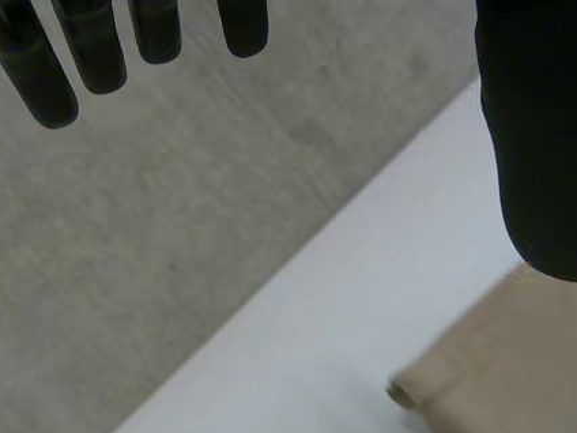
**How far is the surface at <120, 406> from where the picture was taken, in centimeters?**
Looks like 63.8 centimeters.

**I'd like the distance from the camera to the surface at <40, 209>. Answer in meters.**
Depth: 0.587 meters.

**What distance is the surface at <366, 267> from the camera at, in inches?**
It's roughly 21.6 inches from the lens.

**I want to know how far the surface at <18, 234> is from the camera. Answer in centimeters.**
Roughly 58.1 centimeters from the viewpoint.

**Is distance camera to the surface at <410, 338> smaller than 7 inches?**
no

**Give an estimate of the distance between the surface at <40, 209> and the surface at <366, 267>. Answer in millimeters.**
About 367 millimeters apart.

